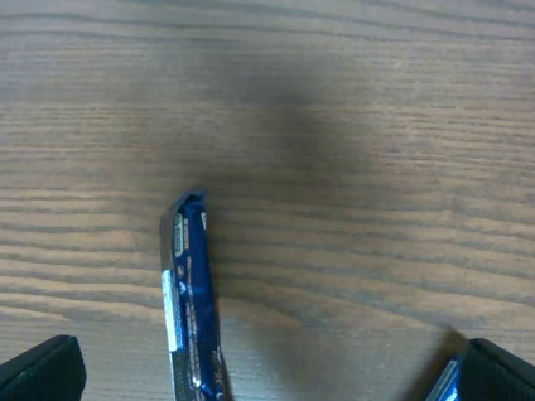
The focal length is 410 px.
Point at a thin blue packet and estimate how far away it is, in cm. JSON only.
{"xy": [189, 303], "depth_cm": 21.4}
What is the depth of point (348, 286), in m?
0.240
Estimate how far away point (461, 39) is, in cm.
28.1
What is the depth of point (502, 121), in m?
0.264
